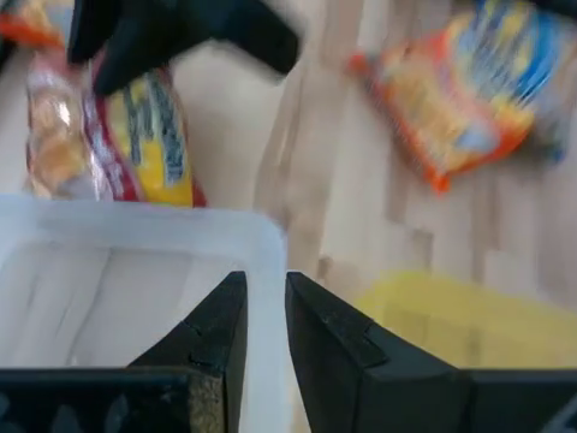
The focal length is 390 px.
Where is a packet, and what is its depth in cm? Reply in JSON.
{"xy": [106, 154], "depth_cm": 25.2}
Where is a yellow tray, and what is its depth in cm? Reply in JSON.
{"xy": [488, 330], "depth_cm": 28.9}
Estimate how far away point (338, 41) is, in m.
0.361
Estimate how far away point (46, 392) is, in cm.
3.5
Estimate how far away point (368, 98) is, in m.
0.344
